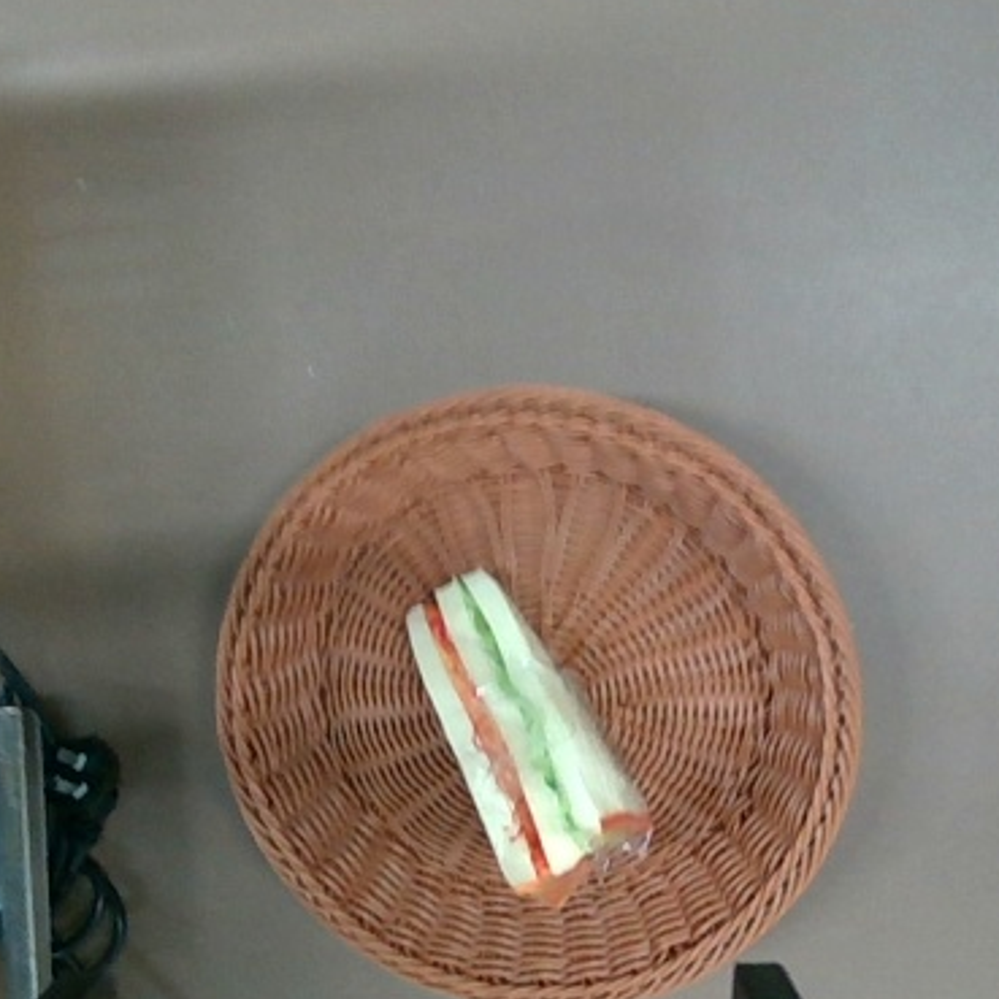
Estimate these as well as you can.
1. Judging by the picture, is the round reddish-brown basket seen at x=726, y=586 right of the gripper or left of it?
right
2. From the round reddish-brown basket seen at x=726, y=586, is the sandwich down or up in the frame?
down
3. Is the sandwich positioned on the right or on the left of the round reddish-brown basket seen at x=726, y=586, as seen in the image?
left
